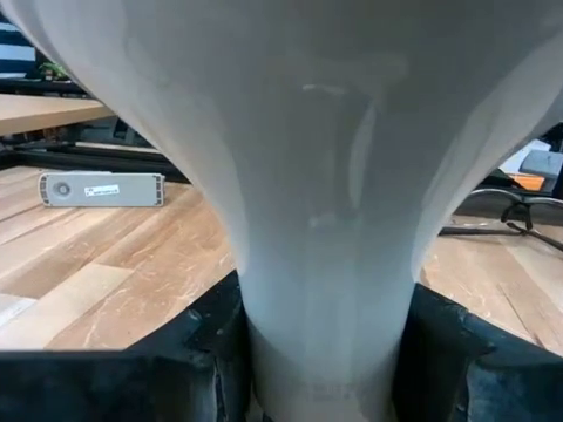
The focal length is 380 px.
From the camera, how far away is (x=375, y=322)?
6.7 cm

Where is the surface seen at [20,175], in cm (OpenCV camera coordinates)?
(-31.2, -4.3, 44.3)

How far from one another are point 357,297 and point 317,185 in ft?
0.072

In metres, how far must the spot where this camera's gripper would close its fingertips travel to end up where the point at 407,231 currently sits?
0.054

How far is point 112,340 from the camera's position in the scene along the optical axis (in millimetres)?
200

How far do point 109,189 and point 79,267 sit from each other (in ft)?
0.387

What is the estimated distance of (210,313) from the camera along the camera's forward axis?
0.238 feet

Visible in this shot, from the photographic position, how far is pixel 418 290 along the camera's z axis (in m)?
0.085

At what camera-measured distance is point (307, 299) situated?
6.4cm

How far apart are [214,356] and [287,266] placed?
0.018m

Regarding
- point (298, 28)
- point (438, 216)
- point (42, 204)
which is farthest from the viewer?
point (42, 204)

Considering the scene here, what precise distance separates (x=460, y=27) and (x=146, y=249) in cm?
28.8

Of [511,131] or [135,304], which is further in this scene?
[135,304]

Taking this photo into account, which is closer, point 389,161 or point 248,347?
point 389,161

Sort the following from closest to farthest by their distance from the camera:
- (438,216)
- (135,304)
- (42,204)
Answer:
(438,216) → (135,304) → (42,204)

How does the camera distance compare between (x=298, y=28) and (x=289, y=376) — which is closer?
(x=298, y=28)

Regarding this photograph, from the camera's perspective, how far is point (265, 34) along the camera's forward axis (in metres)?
0.042

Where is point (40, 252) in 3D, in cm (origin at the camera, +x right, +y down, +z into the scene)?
(-18.0, 3.1, 27.7)

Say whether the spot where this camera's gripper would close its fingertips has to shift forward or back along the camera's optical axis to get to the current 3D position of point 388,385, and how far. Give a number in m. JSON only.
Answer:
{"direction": "back", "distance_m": 0.032}

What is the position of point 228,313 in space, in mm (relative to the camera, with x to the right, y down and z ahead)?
(-10, 20, 73)

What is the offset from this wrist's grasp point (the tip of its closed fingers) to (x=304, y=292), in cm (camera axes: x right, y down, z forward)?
(-0.3, -0.6, -4.6)

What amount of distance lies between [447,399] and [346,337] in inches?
0.76

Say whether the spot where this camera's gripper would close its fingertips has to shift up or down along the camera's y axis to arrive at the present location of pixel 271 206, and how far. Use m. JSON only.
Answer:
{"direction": "up", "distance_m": 0.021}

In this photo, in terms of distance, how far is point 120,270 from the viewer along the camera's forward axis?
265 millimetres

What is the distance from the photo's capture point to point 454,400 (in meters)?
0.061

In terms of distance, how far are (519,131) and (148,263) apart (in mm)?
264

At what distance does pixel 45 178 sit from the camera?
0.351 meters
